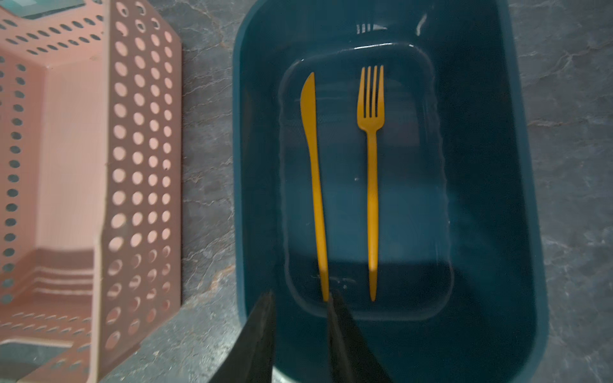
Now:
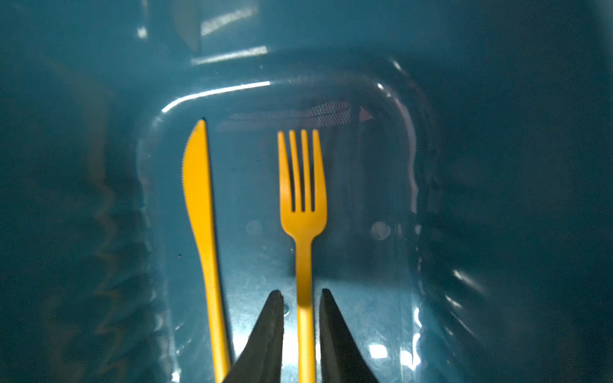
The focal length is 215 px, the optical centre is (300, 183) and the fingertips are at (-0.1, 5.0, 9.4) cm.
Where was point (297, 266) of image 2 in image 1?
[368, 146]
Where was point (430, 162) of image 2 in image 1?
[439, 81]
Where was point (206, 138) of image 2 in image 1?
[314, 81]
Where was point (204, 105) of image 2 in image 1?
[314, 63]
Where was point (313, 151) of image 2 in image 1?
[379, 78]
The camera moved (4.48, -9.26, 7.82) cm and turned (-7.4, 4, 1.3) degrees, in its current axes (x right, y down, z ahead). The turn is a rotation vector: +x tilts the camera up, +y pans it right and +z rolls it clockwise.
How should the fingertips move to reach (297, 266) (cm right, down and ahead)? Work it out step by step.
Match in image 1: (368, 146)
Lens distortion: small
With the camera's turn undone = (368, 146) rotated by (7.4, -4, -1.3) degrees = (352, 116)
Disparity in y = 116 − 266 = -150 px
Pixels from centre = 116 − 183 = -67 px
Depth = (focal length × move down − pixels from centre × move ahead) / disparity = (215 × (-9.26) − (-67) × 7.82) / (-150) = (-1990.9 − (-523.94)) / (-150) = -1466.96 / (-150) = 9.8 cm
Right of the camera ≈ -0.1 cm
Down from the camera ≈ 3.5 cm
From the fingertips = (right, down, depth) − fingertips = (-0.1, 3.5, 9.8) − (-0.1, 5.0, 9.4) = (0.0, -1.5, 0.4) cm
Would the fingertips close on that exact spot? maybe
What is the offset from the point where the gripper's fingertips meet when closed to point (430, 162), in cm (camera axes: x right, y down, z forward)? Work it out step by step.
Match in image 1: (439, 81)
Lens distortion: small, but non-square pixels can throw off triangulation
Depth by eye ≈ 9.0 cm
Right of the camera = (x − centre x) × depth / focal length = (430 − 300) × 9.0 / 215 = 5.4 cm
Down from the camera = (y − centre y) × depth / focal length = (162 − 183) × 9.0 / 215 = -0.9 cm
From the fingertips = (right, down, depth) − fingertips = (5.4, -0.9, 9.0) − (-0.1, 5.0, 9.4) = (5.5, -5.9, -0.4) cm
Would the fingertips close on that exact spot? no
